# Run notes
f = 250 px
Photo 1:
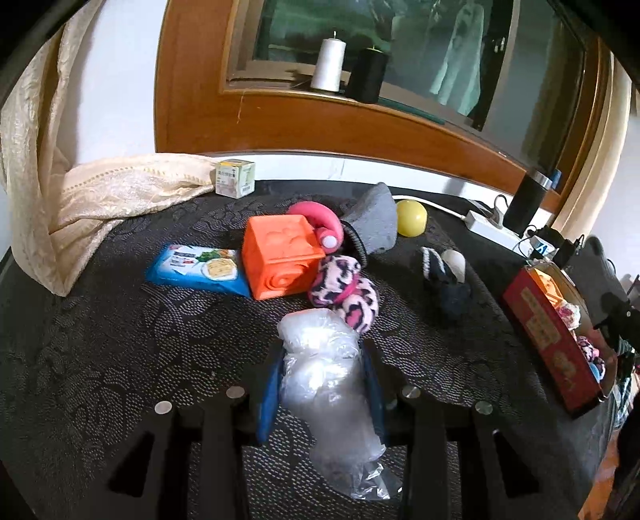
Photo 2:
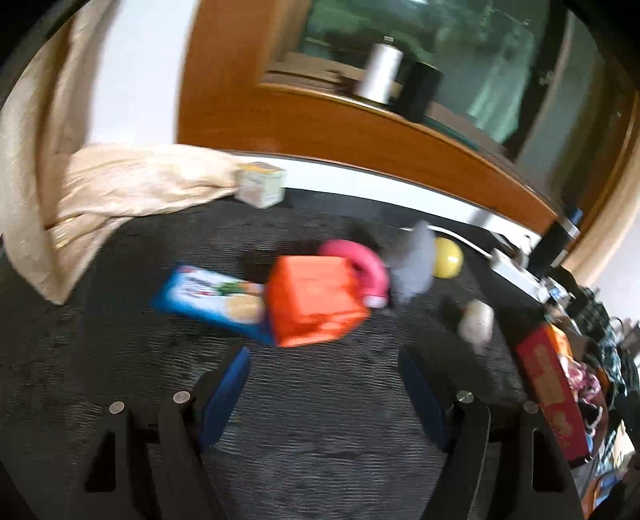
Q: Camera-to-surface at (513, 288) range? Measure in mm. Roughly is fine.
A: 391 mm
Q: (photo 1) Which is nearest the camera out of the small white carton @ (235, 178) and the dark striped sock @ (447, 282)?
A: the dark striped sock
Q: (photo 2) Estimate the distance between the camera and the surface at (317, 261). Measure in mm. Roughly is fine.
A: 185 mm
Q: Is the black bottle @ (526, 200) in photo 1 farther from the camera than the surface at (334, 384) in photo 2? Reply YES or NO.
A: YES
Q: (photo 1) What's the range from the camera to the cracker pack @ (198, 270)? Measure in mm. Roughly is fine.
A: 198 mm
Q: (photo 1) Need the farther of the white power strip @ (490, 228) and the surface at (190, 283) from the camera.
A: the white power strip @ (490, 228)
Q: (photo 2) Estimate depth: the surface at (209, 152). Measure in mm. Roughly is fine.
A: 280 mm
